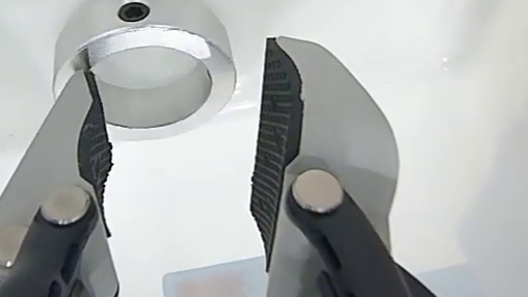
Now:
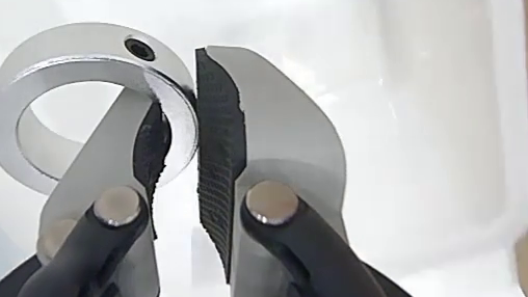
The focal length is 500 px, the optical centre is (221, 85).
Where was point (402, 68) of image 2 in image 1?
[471, 50]
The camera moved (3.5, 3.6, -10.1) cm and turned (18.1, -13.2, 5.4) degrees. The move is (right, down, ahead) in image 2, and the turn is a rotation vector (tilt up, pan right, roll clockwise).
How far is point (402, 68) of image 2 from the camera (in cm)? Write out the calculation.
In image 1: (471, 50)
Lens distortion: too large to triangulate
Depth ≈ 24.5 cm
